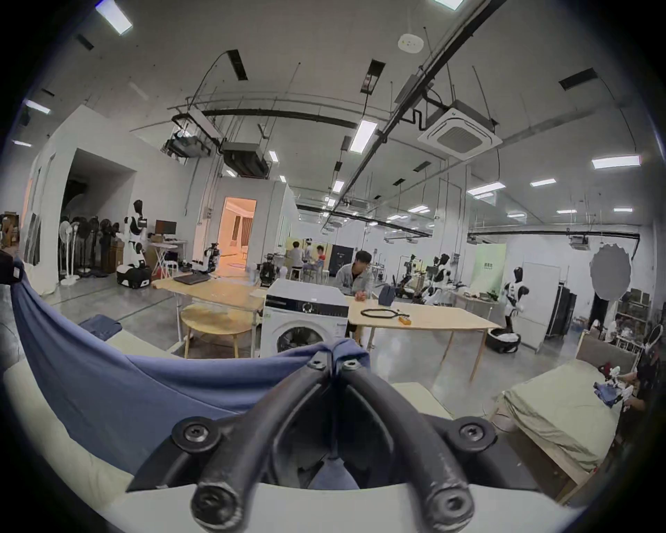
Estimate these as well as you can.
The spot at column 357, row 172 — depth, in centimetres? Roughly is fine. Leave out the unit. 563
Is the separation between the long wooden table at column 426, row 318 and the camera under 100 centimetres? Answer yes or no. no
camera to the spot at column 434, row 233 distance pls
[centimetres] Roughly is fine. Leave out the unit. 624
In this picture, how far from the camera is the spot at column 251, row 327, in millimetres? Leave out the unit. 1553
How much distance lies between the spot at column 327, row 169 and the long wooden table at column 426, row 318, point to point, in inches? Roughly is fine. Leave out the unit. 330
